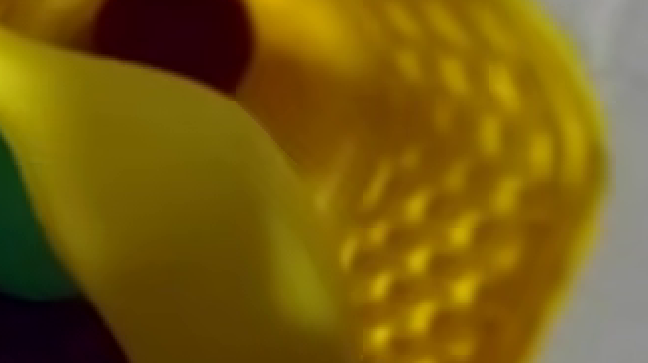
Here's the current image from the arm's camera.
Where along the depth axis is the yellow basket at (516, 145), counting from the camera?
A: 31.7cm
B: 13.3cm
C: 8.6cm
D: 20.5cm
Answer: D
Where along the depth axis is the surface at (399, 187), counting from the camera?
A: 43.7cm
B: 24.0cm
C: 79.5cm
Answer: B
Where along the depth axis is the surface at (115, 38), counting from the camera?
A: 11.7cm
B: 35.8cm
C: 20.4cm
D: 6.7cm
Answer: C
